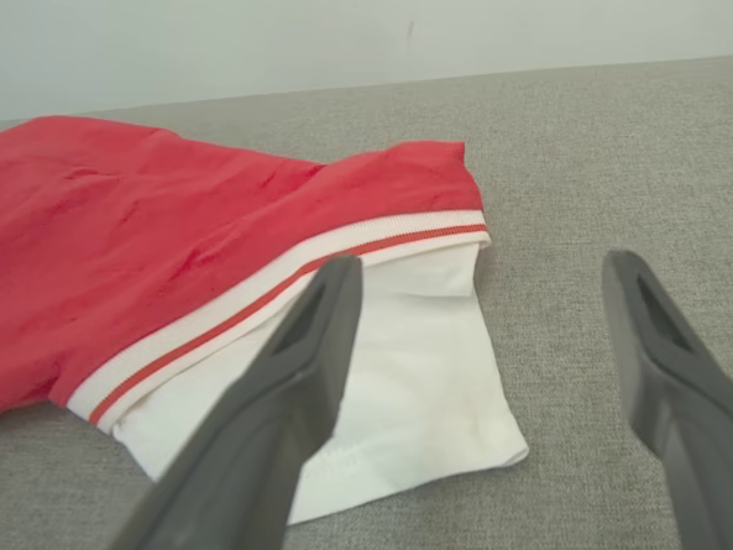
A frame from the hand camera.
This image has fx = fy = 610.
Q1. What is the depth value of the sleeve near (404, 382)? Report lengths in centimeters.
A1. 20.2 centimeters

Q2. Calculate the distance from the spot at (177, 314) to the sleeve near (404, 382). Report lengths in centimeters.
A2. 9.3 centimeters

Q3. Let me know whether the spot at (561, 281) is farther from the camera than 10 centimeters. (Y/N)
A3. Y

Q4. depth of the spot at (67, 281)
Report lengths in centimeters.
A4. 27.6 centimeters

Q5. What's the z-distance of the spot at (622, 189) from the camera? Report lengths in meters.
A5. 0.267 meters

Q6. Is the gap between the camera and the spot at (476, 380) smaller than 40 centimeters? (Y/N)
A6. Y

